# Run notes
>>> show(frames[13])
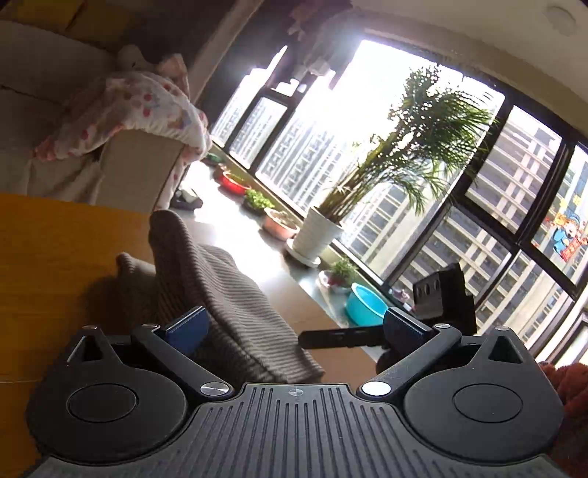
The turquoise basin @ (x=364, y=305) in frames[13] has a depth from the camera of 5.8 ft.
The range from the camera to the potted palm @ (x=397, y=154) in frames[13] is 6.3 ft.
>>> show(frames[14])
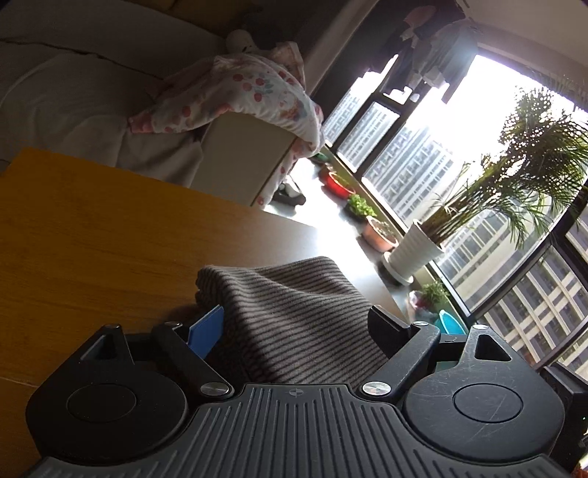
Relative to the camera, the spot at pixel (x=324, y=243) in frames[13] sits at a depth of 7.0 ft.
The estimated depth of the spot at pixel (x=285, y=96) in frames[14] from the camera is 2.0 ft.
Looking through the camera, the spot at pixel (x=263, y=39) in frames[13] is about 3.6 ft away.
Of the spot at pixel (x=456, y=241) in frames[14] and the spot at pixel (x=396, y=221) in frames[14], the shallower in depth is the spot at pixel (x=456, y=241) in frames[14].
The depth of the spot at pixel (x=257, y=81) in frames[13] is 10.8 ft.
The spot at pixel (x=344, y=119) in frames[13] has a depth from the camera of 8.1 ft.
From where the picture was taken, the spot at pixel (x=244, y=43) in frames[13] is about 3.4 ft away.
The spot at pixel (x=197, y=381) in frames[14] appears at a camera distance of 0.2 ft.
